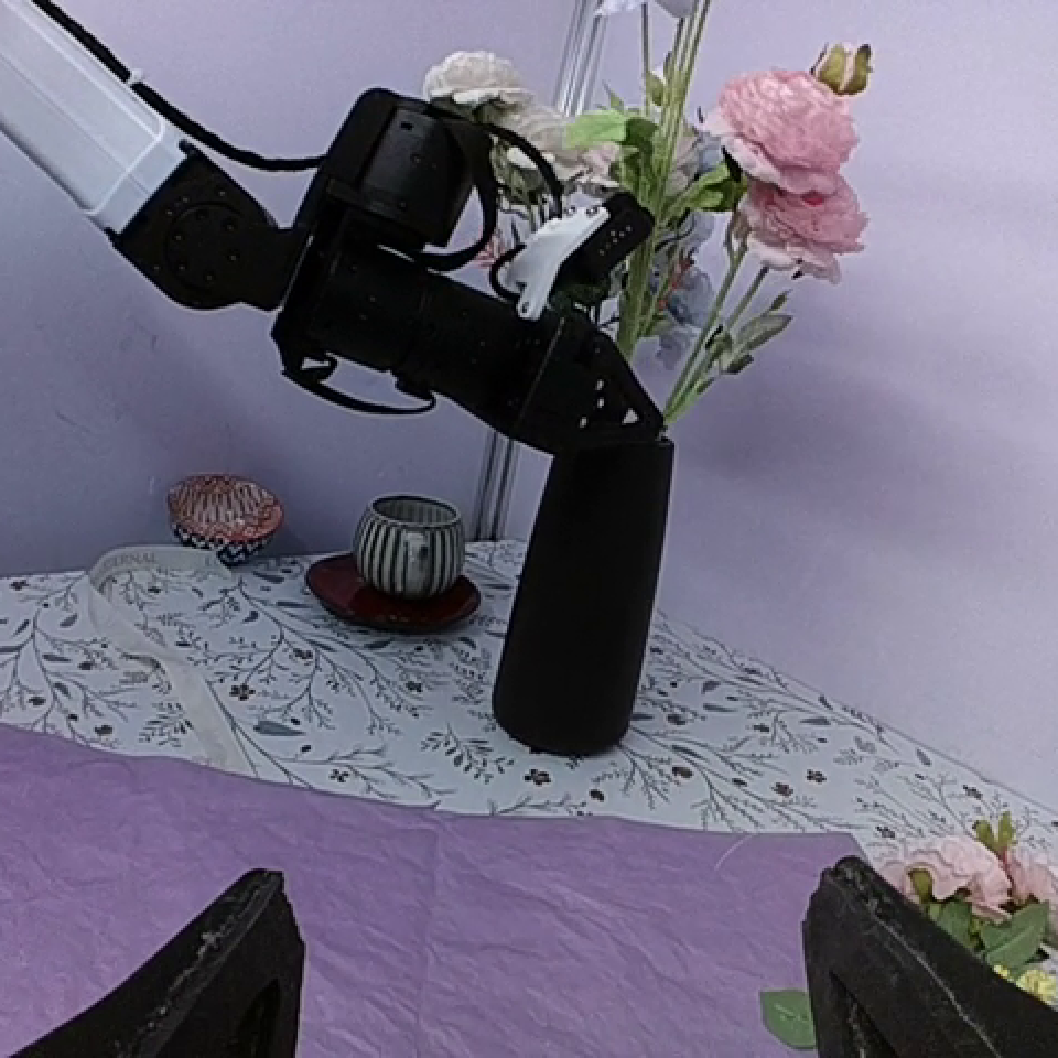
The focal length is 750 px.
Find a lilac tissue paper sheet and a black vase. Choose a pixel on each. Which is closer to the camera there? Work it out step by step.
Lilac tissue paper sheet: pixel (463, 935), depth ~ 31.4 cm
Black vase: pixel (580, 618), depth ~ 46.4 cm
Compare the depths: 31.4 < 46.4
Closer to the camera: lilac tissue paper sheet
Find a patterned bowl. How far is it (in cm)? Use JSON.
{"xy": [228, 516], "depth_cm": 67.6}
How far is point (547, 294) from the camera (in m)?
0.37
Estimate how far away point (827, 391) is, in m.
0.64
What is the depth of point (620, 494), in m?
0.45
